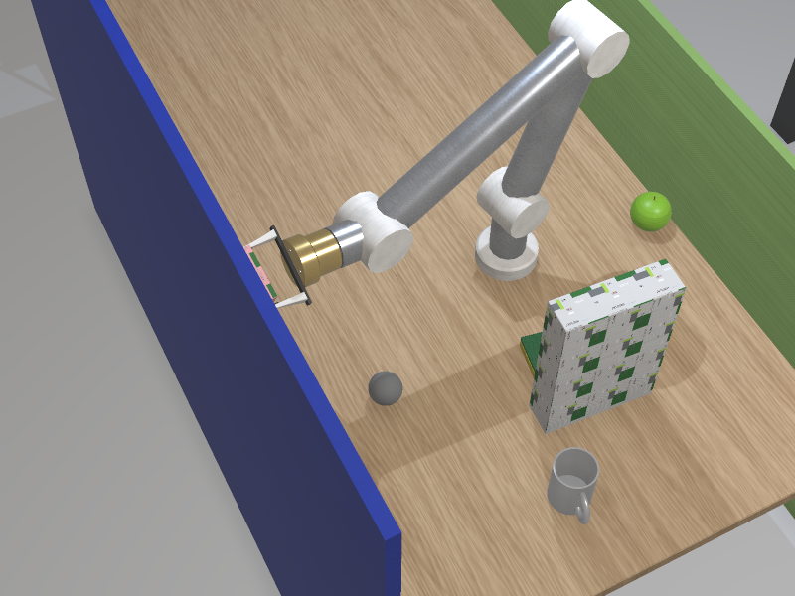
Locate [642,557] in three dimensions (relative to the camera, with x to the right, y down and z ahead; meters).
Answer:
(0.372, 0.395, 1.878)

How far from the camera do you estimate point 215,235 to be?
1531mm

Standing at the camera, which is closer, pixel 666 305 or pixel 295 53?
pixel 666 305

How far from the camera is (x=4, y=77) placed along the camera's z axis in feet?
11.077

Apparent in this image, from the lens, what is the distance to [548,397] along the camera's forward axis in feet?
6.325

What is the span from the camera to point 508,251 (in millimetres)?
2142

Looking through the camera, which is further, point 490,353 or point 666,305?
point 490,353

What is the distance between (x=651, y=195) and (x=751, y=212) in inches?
9.81

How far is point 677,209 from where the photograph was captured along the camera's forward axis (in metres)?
2.580

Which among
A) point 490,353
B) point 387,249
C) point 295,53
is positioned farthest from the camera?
point 295,53

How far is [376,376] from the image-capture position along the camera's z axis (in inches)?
78.86

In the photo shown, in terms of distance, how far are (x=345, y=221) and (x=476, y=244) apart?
0.427 m

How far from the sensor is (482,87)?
245.2 centimetres

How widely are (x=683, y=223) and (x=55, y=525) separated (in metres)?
1.466

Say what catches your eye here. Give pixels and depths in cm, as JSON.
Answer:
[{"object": "mug", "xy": [574, 475], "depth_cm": 195.2}]

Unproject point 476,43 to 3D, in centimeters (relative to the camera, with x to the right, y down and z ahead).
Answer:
(16.1, -52.1, 252.6)

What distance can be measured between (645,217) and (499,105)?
48.5 cm

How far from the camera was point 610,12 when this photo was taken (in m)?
2.523
